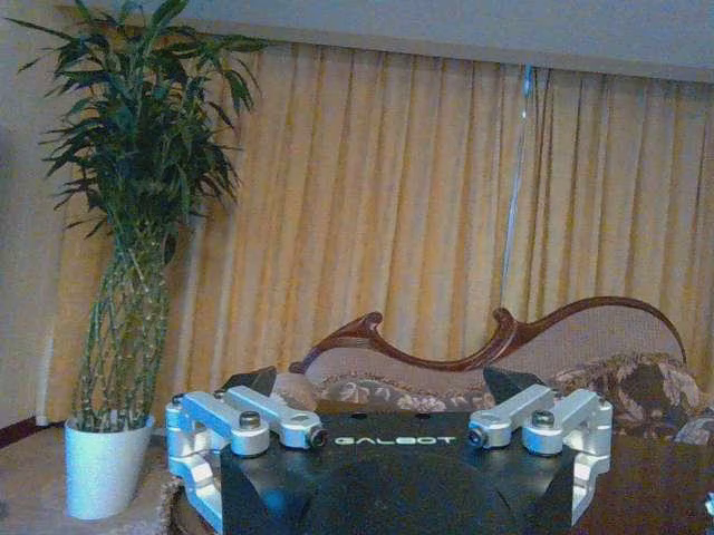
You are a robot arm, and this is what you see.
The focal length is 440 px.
depth difference (point <351, 222> farther than point <157, 112>): 0.74m
spatial distance point <157, 112> to point <351, 222>: 1.10m
point <304, 36> depth: 2.34m
